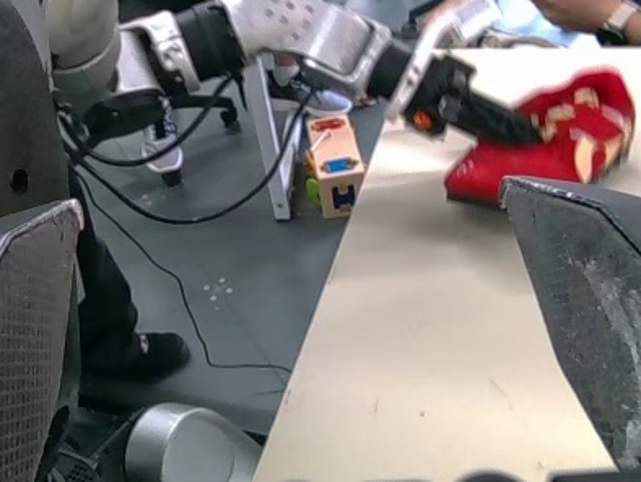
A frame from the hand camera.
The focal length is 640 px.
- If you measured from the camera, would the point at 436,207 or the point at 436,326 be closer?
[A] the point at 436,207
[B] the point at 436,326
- [B]
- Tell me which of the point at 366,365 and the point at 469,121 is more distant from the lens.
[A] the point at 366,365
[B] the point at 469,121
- [B]
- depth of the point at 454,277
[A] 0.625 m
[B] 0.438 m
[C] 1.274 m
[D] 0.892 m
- [B]
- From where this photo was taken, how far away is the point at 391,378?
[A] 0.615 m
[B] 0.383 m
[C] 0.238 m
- [B]
